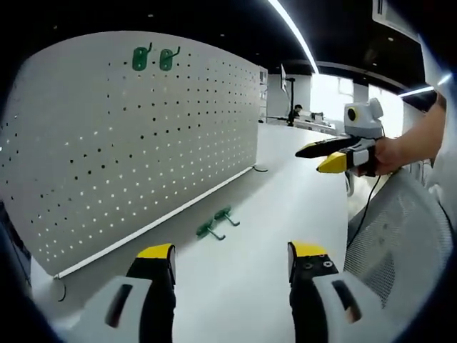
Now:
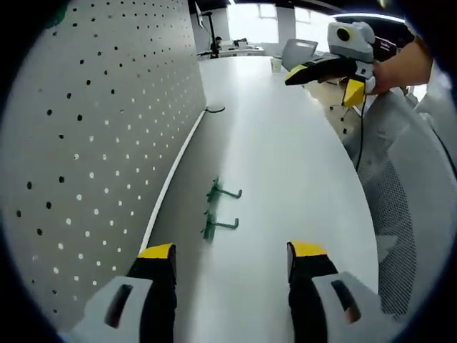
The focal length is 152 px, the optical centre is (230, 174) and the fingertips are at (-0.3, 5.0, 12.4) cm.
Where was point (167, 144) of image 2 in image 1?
[202, 179]
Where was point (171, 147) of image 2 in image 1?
[205, 182]
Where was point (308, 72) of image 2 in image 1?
[318, 150]
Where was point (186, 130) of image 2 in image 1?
[225, 176]
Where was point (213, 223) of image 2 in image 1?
[209, 230]
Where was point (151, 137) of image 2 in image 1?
[192, 168]
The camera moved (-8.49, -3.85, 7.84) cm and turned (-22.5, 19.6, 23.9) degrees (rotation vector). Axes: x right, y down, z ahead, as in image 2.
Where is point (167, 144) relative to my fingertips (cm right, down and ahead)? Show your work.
Match in image 1: (202, 179)
Lens distortion: too large to triangulate
Depth by eye ≈ 24.2 cm
Right of the camera ≈ -10.9 cm
Down from the camera ≈ -5.1 cm
Offset = (right, down, depth) - fingertips = (-10.9, -5.1, 24.2) - (-0.3, 5.0, 12.4) = (-10.6, -10.1, 11.8) cm
Is that point where the fingertips would close? no
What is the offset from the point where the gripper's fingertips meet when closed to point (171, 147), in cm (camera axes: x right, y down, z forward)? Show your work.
Match in image 1: (205, 182)
Lens distortion: too large to triangulate
Depth by eye ≈ 25.6 cm
Right of the camera ≈ -10.6 cm
Down from the camera ≈ -4.9 cm
Offset = (right, down, depth) - fingertips = (-10.6, -4.9, 25.6) - (-0.3, 5.0, 12.4) = (-10.3, -9.9, 13.2) cm
Is that point where the fingertips would close? no
